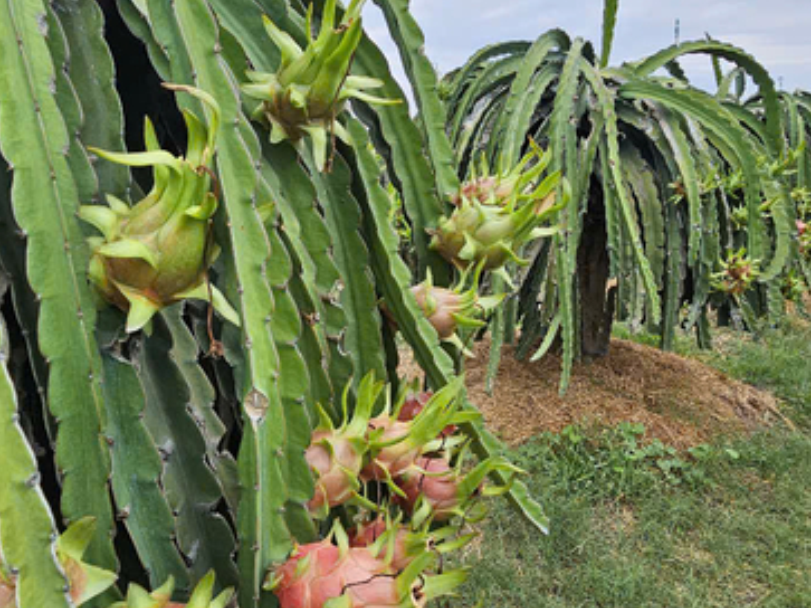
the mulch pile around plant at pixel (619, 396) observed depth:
296 cm
